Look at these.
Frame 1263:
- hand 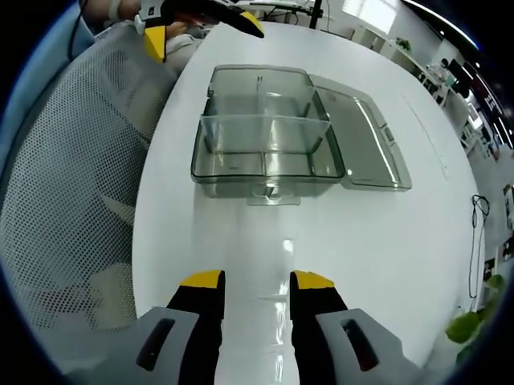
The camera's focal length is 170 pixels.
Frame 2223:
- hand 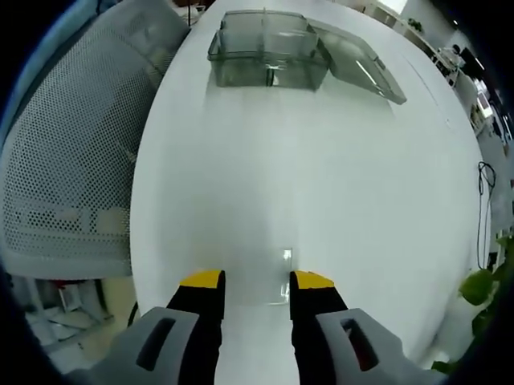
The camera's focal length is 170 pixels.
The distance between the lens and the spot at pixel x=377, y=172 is 138 mm.
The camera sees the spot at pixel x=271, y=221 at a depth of 128 mm.
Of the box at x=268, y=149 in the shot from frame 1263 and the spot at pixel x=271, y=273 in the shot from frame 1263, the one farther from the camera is the box at x=268, y=149 in the shot from frame 1263.
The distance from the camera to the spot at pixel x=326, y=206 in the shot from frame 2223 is 131 mm.
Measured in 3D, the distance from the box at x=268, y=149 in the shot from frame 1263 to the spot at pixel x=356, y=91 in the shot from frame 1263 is 178 mm.
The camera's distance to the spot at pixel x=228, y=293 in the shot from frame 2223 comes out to 117 mm.
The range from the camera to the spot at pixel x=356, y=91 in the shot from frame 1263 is 191 mm.
